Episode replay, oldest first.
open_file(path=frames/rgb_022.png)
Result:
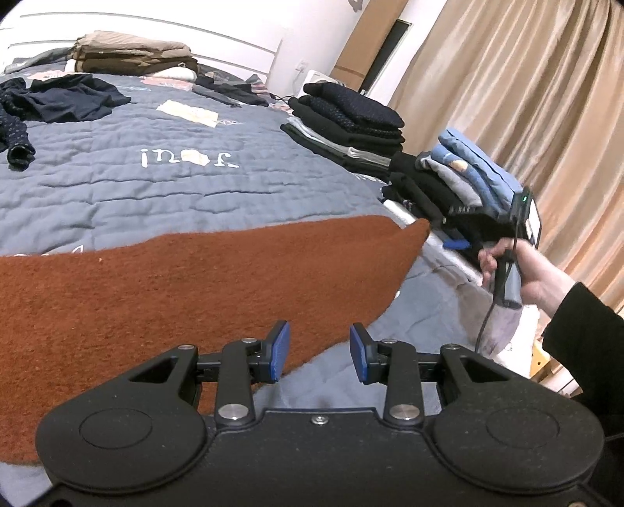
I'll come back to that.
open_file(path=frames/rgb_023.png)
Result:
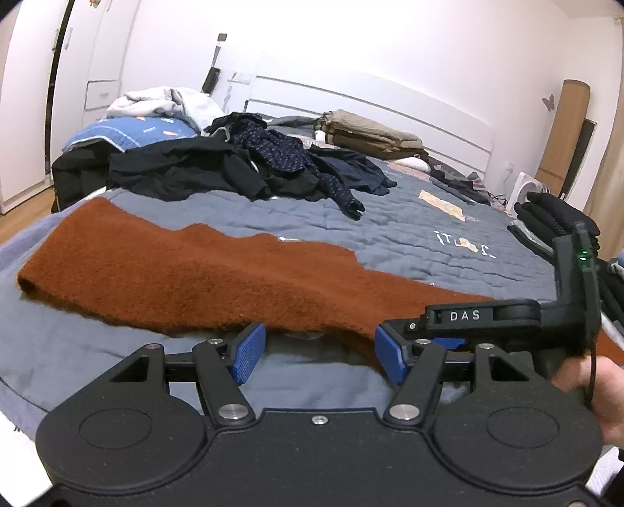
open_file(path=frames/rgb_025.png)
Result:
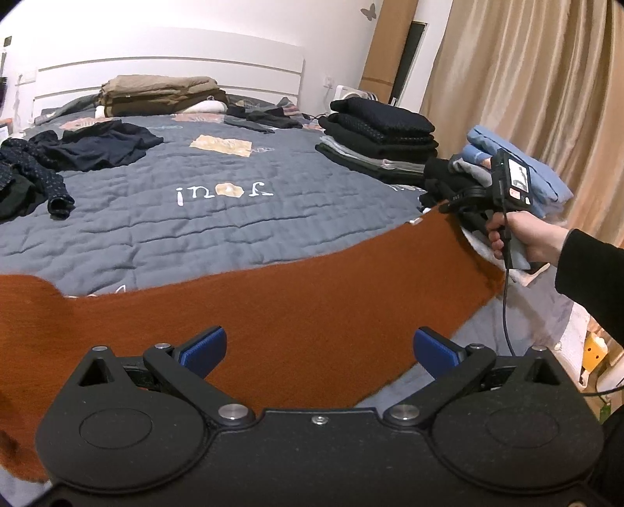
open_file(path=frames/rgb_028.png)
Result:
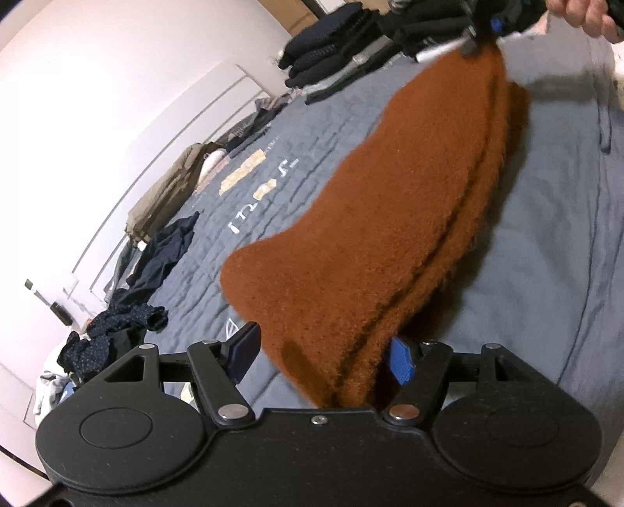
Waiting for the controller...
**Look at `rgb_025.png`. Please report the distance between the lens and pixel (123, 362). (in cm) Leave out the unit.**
7.9

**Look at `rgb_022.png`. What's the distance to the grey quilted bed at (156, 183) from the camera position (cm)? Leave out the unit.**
35.5

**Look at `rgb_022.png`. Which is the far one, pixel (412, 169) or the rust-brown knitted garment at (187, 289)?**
pixel (412, 169)

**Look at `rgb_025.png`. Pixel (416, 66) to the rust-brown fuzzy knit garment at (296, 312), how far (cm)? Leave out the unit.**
194.7

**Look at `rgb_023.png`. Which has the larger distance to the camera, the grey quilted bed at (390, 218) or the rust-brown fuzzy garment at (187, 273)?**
grey quilted bed

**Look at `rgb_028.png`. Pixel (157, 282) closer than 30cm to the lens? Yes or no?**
no

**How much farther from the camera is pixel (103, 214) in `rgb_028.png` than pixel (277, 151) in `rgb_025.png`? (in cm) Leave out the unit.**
49.7

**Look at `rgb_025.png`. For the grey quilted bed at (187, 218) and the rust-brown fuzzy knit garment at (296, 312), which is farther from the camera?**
grey quilted bed

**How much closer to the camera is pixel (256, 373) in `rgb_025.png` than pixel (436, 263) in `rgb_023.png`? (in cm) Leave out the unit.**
29.5

